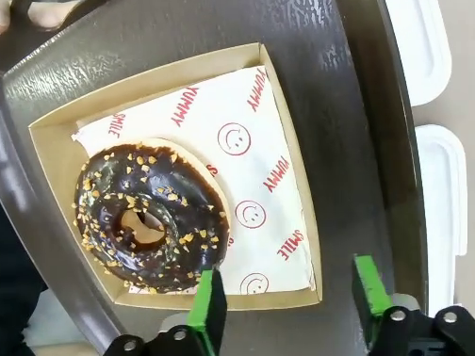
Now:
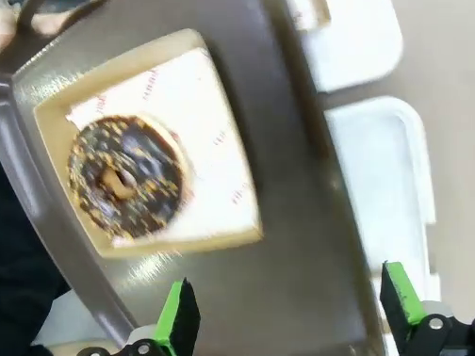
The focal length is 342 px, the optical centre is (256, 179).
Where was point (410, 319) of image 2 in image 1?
on the gripper
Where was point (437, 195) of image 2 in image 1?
[470, 224]
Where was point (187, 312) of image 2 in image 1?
on the gripper
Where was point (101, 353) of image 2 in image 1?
on the gripper
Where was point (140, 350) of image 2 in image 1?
on the gripper
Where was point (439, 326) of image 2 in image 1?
on the gripper
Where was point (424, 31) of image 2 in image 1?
[474, 55]
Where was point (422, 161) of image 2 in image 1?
[462, 192]
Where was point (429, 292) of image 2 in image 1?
hidden
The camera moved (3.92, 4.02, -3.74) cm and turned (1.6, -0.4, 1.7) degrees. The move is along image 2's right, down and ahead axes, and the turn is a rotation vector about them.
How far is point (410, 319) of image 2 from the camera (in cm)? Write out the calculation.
Same point in image 1: it moves with the camera, so can't triangulate
Depth ≈ 9.8 cm
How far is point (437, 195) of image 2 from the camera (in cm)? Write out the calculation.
Same point in image 1: (470, 224)
Lens distortion: too large to triangulate
Depth ≈ 42.2 cm
